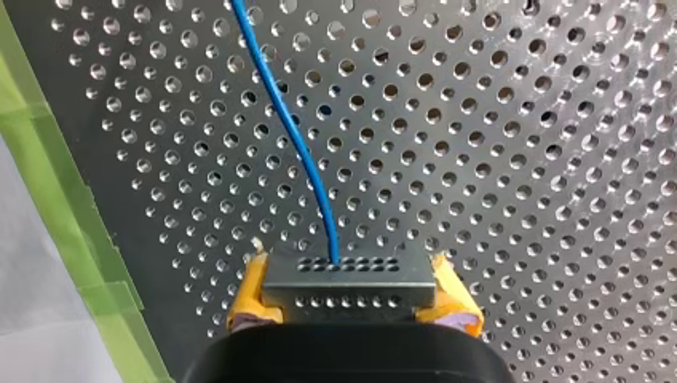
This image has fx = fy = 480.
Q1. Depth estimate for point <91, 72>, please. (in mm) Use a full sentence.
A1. From the viewpoint of this photo, point <91, 72> is 283 mm away.

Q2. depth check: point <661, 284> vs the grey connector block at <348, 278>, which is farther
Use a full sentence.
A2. Of point <661, 284> and the grey connector block at <348, 278>, the more distant from the viewpoint is point <661, 284>.

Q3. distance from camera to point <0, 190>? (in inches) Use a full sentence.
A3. Point <0, 190> is at a depth of 12.7 in.

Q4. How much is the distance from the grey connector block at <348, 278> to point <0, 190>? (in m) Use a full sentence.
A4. From the grey connector block at <348, 278> to point <0, 190> it is 0.311 m.

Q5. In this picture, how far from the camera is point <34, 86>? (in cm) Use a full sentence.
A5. The camera sees point <34, 86> at a depth of 28.9 cm.

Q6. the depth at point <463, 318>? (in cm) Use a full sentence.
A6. Looking through the camera, point <463, 318> is about 11.2 cm away.

